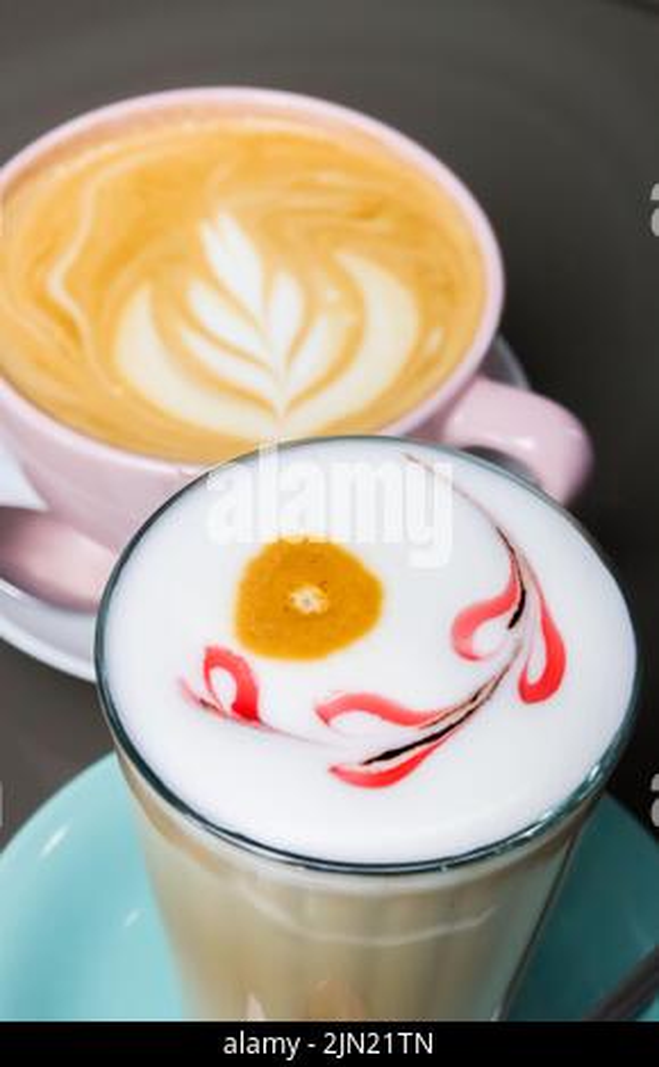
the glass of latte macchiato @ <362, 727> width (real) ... 8.6 centimetres
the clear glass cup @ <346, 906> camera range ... 38.8 centimetres
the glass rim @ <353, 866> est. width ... 8.7 centimetres
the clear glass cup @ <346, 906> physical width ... 9.9 centimetres
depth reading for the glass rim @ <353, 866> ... 37.4 centimetres
